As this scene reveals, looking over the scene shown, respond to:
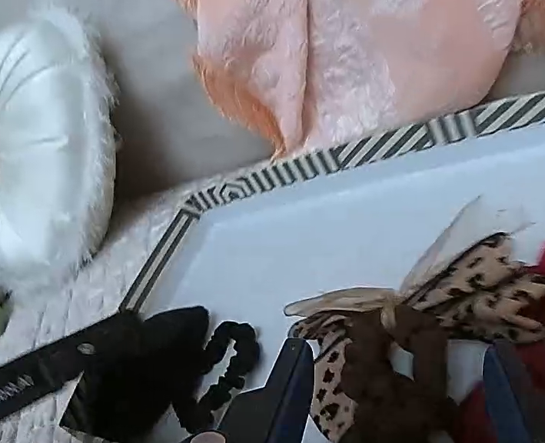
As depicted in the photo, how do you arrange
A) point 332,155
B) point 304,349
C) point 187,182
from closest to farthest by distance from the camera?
point 304,349 → point 332,155 → point 187,182

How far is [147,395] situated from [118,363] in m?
0.026

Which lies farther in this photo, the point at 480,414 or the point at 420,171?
the point at 420,171

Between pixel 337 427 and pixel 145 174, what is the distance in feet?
1.815

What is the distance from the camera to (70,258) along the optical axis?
1.813 feet

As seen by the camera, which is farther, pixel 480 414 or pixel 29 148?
pixel 29 148

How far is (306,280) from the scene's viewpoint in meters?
0.296

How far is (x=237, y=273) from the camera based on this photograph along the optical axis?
13.65 inches

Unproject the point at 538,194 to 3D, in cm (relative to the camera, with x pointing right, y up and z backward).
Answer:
(14.8, 1.6, -23.6)

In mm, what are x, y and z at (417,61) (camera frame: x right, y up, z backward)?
(109, 126, -345)

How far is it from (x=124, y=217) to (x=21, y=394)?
0.482 metres

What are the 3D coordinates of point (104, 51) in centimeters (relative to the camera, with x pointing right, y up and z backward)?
(-22.7, 21.3, -56.2)

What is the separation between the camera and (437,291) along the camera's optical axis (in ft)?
0.603

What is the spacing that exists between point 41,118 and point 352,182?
390 mm

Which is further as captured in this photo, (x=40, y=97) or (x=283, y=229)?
(x=40, y=97)

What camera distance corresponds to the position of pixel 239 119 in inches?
18.55

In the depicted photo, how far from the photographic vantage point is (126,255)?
0.519m

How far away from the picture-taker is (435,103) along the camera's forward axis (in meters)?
0.351

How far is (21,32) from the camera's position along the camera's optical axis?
540 mm

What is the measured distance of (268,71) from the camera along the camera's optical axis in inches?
17.18

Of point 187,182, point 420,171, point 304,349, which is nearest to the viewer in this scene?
point 304,349

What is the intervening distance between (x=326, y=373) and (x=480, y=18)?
26.0 centimetres

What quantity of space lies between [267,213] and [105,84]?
29.4 centimetres
